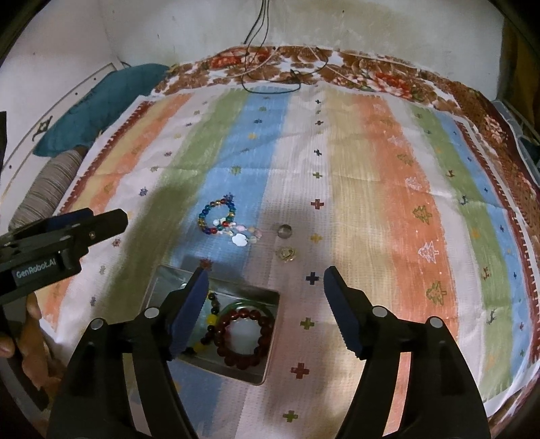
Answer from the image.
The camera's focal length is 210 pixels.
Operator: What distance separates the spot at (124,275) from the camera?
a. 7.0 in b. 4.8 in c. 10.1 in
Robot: c. 10.1 in
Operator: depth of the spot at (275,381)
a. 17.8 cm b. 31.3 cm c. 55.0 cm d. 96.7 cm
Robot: a. 17.8 cm
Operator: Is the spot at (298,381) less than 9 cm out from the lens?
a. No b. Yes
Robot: a. No
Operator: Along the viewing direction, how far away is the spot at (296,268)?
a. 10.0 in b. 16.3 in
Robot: a. 10.0 in
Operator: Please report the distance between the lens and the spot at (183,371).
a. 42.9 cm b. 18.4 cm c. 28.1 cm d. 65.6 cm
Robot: b. 18.4 cm
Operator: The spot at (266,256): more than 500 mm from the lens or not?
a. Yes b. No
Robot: b. No
